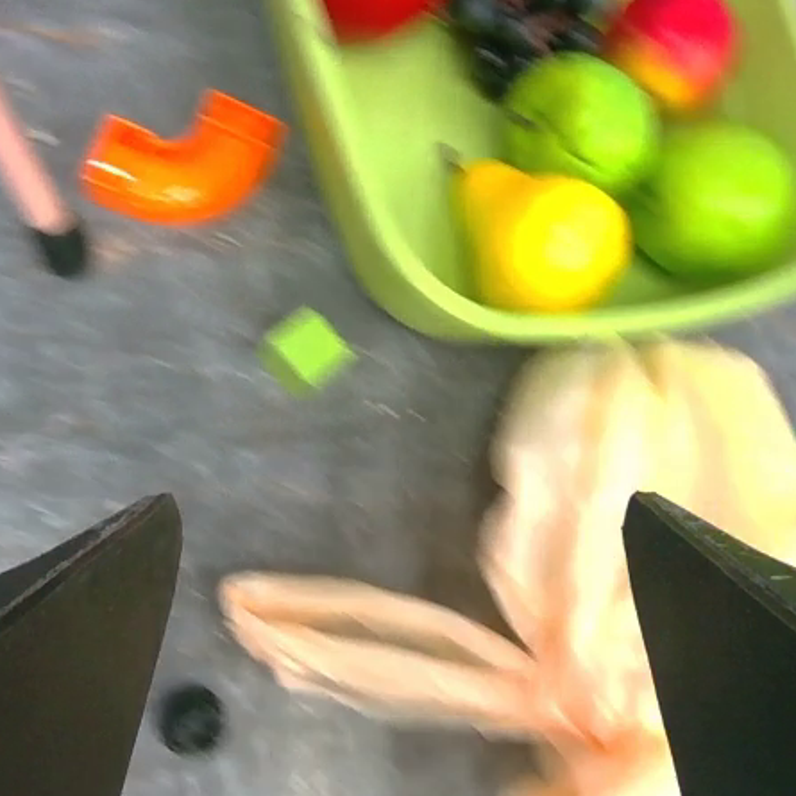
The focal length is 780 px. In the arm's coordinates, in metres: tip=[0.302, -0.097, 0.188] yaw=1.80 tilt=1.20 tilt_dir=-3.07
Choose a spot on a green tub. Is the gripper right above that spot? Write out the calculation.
Green tub: pixel (390, 102)
Going straight down, the gripper lands at: (248, 577)
Gap right in the picture ≈ 0.059 m
Gap up in the picture ≈ 0.235 m
Picture right, in the arm's axes = (cos(yaw), sin(yaw)) = (cos(1.80), sin(1.80)) = (-0.227, 0.974)
Picture up, in the arm's axes = (-sin(yaw), cos(yaw)) = (-0.974, -0.227)
Move = gap right · picture right + gap up · picture up = 0.059 · (-0.227, 0.974) + 0.235 · (-0.974, -0.227) = (-0.242, 0.004) m
Target = tip + move = (0.302, -0.097) + (-0.242, 0.004) = (0.060, -0.093) m
Distance to move = √((-0.242)² + 0.004²) = 0.242 m
Lined up (within 0.02 m)? 0.242 ≥ 0.02, so no
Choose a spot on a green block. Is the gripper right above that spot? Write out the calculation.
Green block: pixel (306, 353)
Going straight down, the gripper lands at: (248, 577)
Gap right in the picture ≈ 0.018 m
Gap up in the picture ≈ 0.090 m
Picture right, in the arm's axes = (cos(yaw), sin(yaw)) = (cos(1.80), sin(1.80)) = (-0.227, 0.974)
Picture up, in the arm's axes = (-sin(yaw), cos(yaw)) = (-0.974, -0.227)
Move = gap right · picture right + gap up · picture up = 0.018 · (-0.227, 0.974) + 0.090 · (-0.974, -0.227) = (-0.092, -0.003) m
Target = tip + move = (0.302, -0.097) + (-0.092, -0.003) = (0.210, -0.100) m
Distance to move = √((-0.092)² + (-0.003)²) = 0.092 m
Lined up (within 0.02 m)? 0.092 ≥ 0.02, so no
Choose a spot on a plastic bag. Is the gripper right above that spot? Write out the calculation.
Plastic bag: pixel (659, 419)
Going straight down, the gripper lands at: (248, 577)
Gap right in the picture ≈ 0.155 m
Gap up in the picture ≈ 0.065 m
Picture right, in the arm's axes = (cos(yaw), sin(yaw)) = (cos(1.80), sin(1.80)) = (-0.227, 0.974)
Picture up, in the arm's axes = (-sin(yaw), cos(yaw)) = (-0.974, -0.227)
Move = gap right · picture right + gap up · picture up = 0.155 · (-0.227, 0.974) + 0.065 · (-0.974, -0.227) = (-0.098, 0.136) m
Target = tip + move = (0.302, -0.097) + (-0.098, 0.136) = (0.204, 0.039) m
Distance to move = √((-0.098)² + 0.136²) = 0.168 m
Lined up (within 0.02 m)? 0.168 ≥ 0.02, so no
